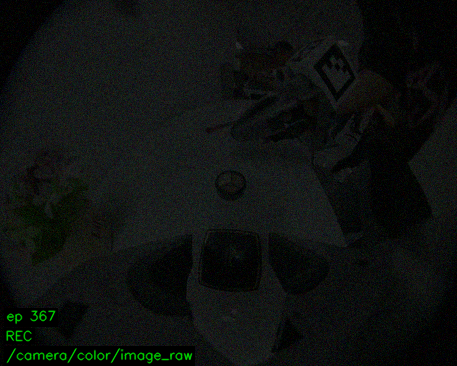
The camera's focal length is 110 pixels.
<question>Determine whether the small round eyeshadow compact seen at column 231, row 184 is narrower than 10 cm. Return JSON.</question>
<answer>{"estimate": true}</answer>
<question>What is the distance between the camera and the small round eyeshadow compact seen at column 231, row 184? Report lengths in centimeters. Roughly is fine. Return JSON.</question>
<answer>{"estimate_cm": 16}</answer>
